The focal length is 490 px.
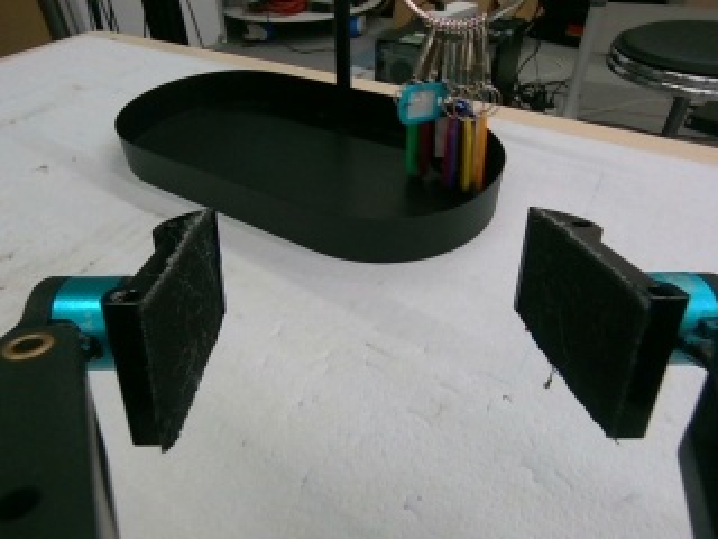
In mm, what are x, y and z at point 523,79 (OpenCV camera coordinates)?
(730, -845, 2205)

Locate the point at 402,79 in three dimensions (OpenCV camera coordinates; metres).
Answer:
(0.138, -0.610, 1.575)

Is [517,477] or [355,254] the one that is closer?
[517,477]

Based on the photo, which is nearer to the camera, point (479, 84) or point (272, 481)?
point (272, 481)

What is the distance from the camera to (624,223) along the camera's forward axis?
298 millimetres

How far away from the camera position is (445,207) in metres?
0.311

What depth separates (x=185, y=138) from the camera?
1.290 ft

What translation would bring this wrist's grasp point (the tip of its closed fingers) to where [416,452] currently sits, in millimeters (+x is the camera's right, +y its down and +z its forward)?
(19, 64, 76)

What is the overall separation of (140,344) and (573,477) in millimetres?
169

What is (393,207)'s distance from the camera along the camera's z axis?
0.312 metres

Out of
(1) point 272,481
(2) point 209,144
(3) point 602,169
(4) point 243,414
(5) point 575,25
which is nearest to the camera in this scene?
(1) point 272,481

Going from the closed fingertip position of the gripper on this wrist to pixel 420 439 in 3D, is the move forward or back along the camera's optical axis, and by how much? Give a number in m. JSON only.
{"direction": "forward", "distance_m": 0.080}

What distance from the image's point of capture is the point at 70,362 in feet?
0.206

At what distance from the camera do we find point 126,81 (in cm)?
49.9

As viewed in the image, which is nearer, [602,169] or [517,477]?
[517,477]

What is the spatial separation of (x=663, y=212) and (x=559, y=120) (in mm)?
156

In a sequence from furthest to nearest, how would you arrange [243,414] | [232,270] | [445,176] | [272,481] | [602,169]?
1. [602,169]
2. [445,176]
3. [232,270]
4. [243,414]
5. [272,481]

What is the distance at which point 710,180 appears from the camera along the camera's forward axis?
1.094 feet

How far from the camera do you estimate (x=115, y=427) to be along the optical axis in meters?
0.195

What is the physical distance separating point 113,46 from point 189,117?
11.27 inches

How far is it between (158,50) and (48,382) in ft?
2.067

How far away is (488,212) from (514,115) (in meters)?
0.216

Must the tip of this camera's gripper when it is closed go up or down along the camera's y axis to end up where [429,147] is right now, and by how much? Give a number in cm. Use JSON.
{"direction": "up", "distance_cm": 8.7}

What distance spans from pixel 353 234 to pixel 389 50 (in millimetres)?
1454

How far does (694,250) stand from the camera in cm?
27.9

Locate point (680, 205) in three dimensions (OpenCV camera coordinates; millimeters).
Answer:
(199, -40, 313)

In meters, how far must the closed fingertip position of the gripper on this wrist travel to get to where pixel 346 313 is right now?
0.133
